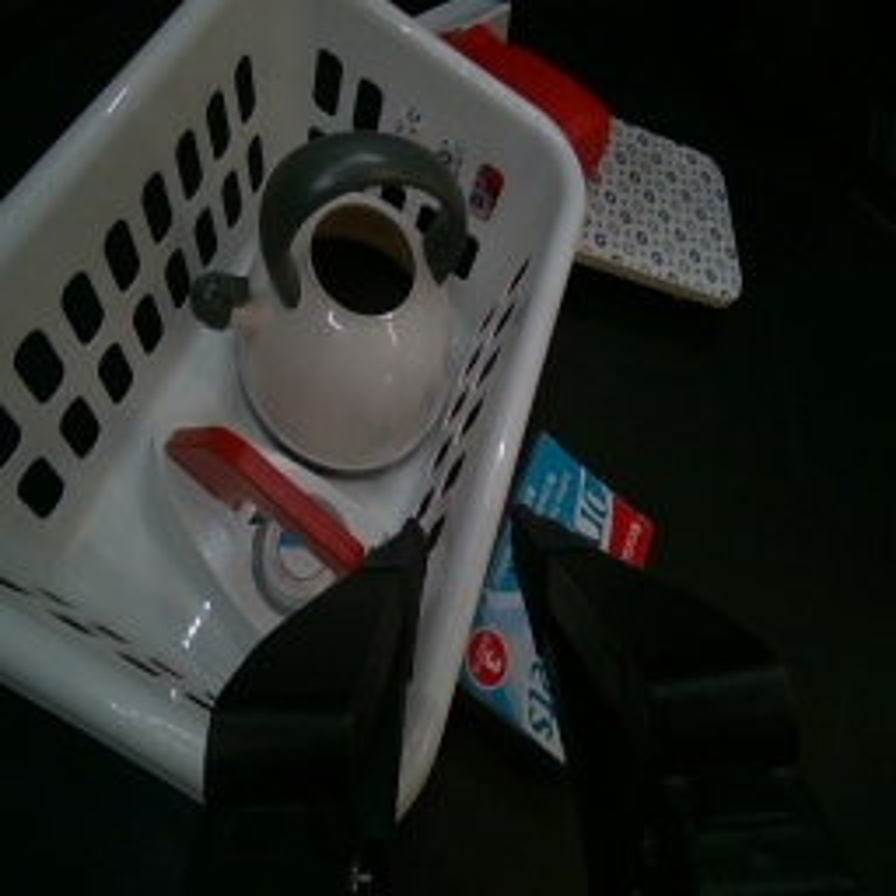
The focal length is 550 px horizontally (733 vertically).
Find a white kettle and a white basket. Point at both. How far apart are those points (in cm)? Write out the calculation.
White kettle: pixel (341, 323), depth ≈ 25.3 cm
White basket: pixel (117, 607), depth ≈ 24.2 cm
Offset in the image plane ≈ 13.7 cm
Depth offset = 25.3 - 24.2 = 1.1 cm
Total distance = sqrt(offset in the image plane^2 + depth offset^2) = sqrt(13.7^2 + 1.1^2) = 13.7 cm
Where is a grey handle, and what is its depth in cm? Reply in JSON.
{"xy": [320, 173], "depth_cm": 21.8}
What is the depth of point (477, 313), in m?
0.341
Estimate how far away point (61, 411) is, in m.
0.223
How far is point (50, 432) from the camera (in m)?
0.220
